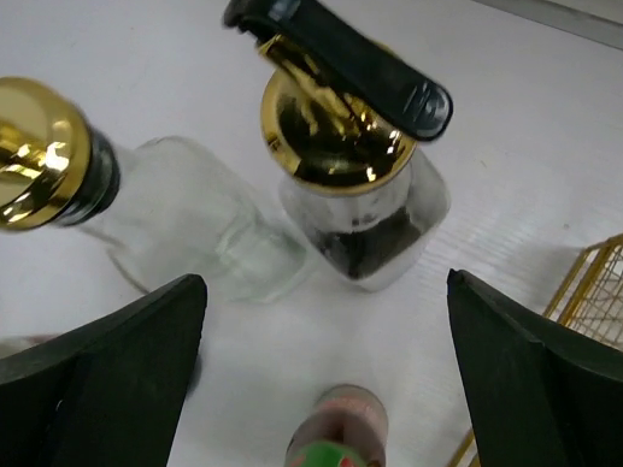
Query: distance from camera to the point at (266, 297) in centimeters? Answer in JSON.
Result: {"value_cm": 36.0}
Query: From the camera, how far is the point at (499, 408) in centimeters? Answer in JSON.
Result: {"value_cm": 10.0}
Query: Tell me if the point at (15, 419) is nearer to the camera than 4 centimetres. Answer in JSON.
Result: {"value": false}
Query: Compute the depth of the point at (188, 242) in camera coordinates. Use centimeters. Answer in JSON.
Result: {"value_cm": 17.4}
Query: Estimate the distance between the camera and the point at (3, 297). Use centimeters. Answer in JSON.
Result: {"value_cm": 39.9}
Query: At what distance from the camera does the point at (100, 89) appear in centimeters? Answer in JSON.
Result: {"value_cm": 41.4}
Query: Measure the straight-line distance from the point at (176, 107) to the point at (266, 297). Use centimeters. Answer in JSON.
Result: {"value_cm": 17.7}
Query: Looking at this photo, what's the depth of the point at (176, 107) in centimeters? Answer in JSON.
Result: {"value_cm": 40.0}
